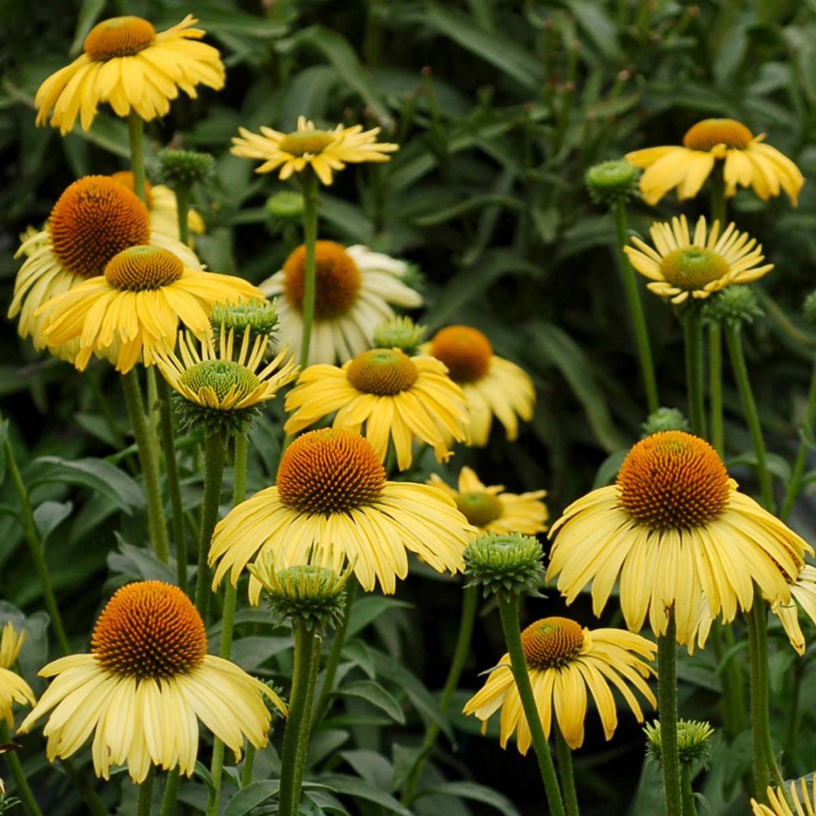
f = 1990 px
1. Give me the width of the yellow daisy-like flower at [149, 689], please.
7.1 centimeters
2. How wide does the green stem at [447, 690] measure?
0.6 centimeters
3. From where this photo was taken, how far away is the green stem at [447, 690]?
90.8 centimeters
4. How much does the green flower bud at [303, 592] measure along its longest side?
3.1 centimeters
5. I want to know how far the green flower bud at [303, 592] is from the yellow daisy-like flower at [149, 689].
6.1 centimeters
